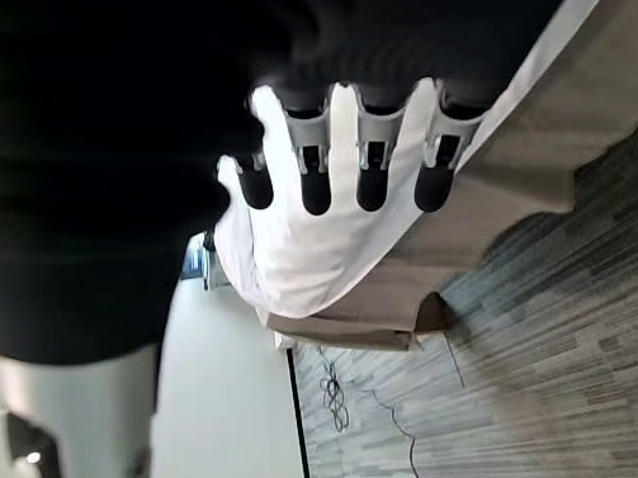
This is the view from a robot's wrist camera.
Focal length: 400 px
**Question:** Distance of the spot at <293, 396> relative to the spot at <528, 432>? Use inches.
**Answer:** 79.6

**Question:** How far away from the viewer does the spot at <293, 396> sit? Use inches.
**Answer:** 104.9

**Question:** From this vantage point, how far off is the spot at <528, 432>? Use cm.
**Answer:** 86.1

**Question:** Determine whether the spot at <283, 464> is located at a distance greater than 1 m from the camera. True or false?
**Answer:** True

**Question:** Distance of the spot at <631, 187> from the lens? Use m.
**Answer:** 0.666

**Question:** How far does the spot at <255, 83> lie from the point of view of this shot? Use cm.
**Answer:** 6.8

